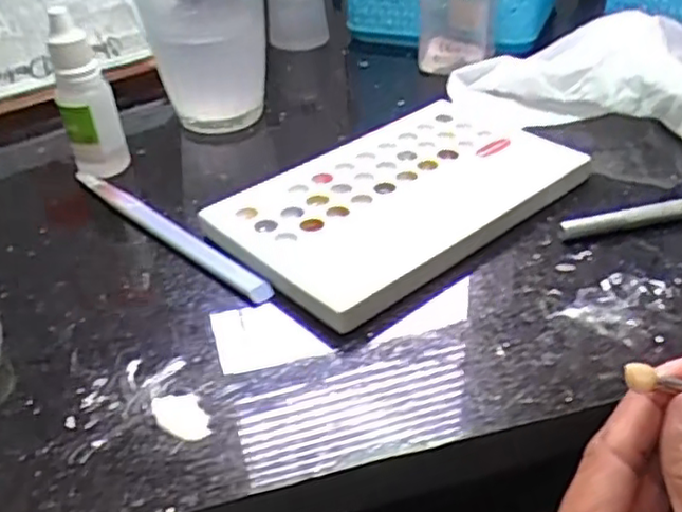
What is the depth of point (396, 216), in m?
0.314
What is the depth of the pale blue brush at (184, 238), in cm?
31.3
